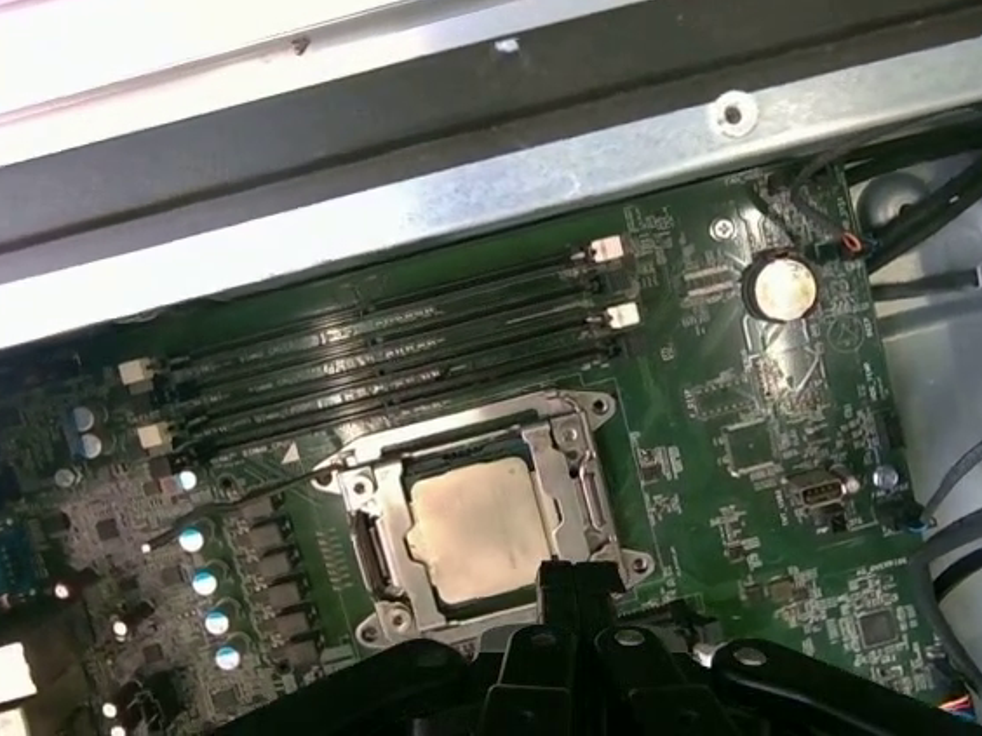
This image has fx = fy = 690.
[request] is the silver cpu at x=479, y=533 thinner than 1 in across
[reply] no
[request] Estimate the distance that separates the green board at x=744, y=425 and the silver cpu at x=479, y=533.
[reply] Roughly 3.7 in.
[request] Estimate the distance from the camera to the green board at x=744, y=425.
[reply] Depth: 9.1 in.
